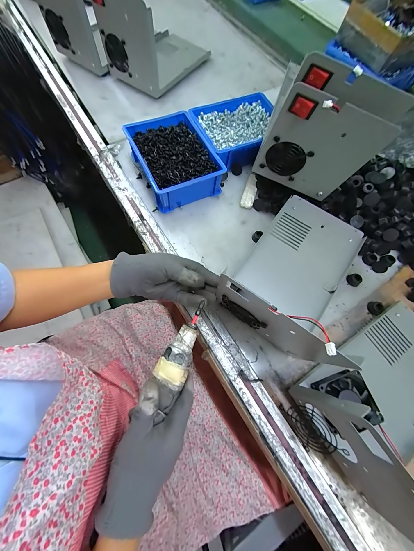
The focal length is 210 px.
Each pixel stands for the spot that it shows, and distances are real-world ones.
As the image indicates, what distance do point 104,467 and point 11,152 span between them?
45.12 inches

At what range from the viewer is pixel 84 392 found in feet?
0.69

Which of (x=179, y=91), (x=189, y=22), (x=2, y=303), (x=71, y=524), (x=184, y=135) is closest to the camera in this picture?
(x=71, y=524)

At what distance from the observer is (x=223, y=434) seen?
43.2 cm

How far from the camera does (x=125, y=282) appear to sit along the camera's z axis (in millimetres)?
308

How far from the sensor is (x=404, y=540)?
271 mm

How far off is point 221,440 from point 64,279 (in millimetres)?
413

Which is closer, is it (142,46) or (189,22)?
(142,46)

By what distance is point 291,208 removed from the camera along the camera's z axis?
0.42 m

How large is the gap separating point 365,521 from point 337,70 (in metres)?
0.58

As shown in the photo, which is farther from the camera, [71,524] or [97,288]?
[97,288]

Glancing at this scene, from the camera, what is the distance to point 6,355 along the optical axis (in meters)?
0.17

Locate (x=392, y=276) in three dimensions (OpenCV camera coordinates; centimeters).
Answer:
(35.7, 0.3, 41.1)

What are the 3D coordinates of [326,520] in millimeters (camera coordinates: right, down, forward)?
(153, 314, 273)

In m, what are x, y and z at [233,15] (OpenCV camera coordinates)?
(0.097, -0.958, 0.785)

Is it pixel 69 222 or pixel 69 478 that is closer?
pixel 69 478

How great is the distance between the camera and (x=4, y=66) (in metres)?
0.66

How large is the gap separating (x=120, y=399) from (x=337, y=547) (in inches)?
13.46

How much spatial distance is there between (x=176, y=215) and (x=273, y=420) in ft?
1.29

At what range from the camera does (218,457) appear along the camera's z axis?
0.40m

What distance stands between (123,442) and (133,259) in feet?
0.71

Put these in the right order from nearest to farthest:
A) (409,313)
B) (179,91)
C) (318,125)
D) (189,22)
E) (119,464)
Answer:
(119,464) → (318,125) → (409,313) → (179,91) → (189,22)

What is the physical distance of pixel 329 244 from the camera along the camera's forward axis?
1.286 feet
